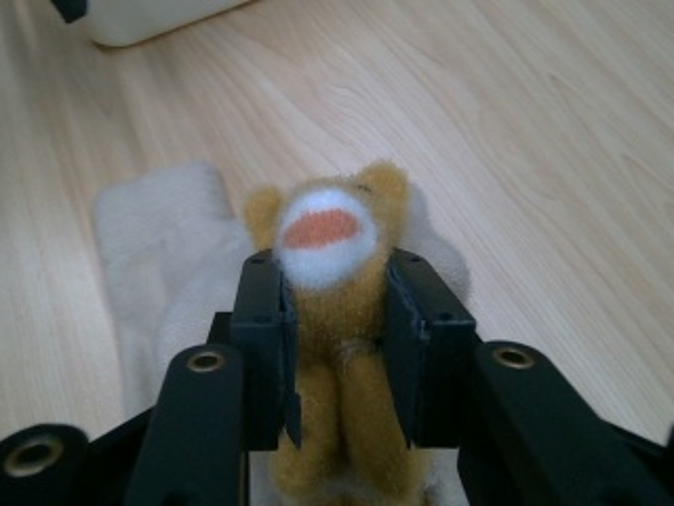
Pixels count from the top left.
Q1. Depth estimate for pixel (x=245, y=329), please. Report lengths in centimeters. A rough figure will do. Number only.
A1. 7

Q2. How far is pixel (x=504, y=296) to pixel (x=245, y=329) (centimeters)? A rough figure will do. Number only.
A2. 23

Q3. What is the distance between the camera and pixel (x=622, y=30) (centimeters)? A rough figure will do. Number only.
A3. 36

Q4. Is pixel (x=78, y=39) or pixel (x=504, y=296) the nearer one?
A4. pixel (x=504, y=296)

Q5. Give me the depth of pixel (x=375, y=135). Report lengths in centimeters. A rough figure will do. Number only.
A5. 31

